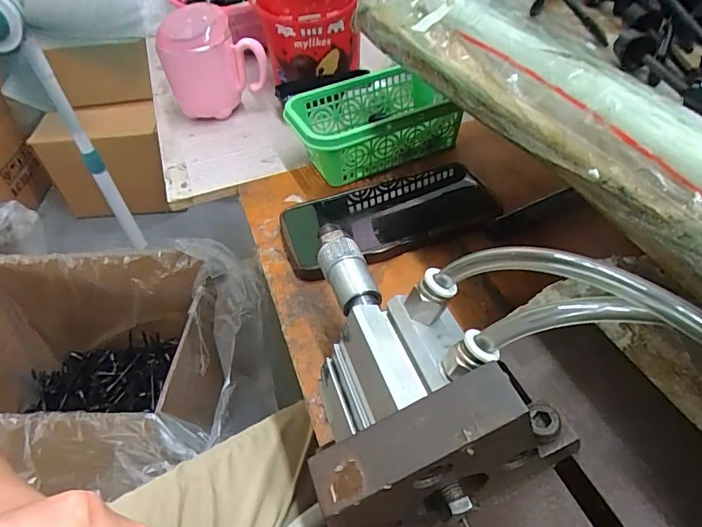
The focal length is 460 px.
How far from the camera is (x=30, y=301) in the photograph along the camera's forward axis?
851mm

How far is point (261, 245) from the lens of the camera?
369mm

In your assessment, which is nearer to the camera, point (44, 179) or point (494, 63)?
point (494, 63)

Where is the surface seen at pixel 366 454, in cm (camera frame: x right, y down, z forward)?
(0.5, 6.1, 14.6)

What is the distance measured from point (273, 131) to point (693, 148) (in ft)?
1.341

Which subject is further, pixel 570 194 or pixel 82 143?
pixel 82 143

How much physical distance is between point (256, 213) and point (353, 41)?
0.261 metres

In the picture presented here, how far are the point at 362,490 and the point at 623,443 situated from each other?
0.373 ft

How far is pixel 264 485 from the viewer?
0.388 meters

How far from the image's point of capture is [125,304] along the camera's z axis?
2.797 feet

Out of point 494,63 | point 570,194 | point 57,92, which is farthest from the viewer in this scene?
point 57,92

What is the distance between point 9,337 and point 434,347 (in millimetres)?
948

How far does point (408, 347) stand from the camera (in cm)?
17.7

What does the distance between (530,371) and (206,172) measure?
36.3 centimetres

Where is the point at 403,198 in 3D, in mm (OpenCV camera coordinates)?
(51, -63, 440)

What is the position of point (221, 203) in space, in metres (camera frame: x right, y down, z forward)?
(-0.440, -0.204, 1.546)

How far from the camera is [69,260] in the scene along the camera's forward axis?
78.4cm

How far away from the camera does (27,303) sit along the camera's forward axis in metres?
0.852

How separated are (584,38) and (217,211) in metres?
1.438

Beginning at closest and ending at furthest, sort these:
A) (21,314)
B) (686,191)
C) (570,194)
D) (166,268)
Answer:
(686,191) → (570,194) → (166,268) → (21,314)

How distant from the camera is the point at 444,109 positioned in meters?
0.378

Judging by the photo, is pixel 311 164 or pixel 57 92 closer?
pixel 311 164

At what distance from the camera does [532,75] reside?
0.213 metres
